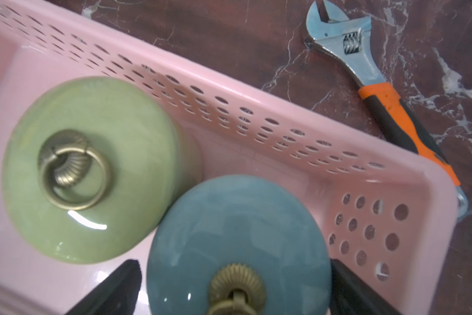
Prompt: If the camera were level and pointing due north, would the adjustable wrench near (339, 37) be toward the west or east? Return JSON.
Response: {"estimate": "east"}

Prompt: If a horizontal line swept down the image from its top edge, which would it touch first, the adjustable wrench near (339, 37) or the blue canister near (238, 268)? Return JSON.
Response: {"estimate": "the adjustable wrench"}

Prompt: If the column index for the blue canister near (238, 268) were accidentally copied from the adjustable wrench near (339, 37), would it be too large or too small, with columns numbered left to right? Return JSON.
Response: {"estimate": "too large"}

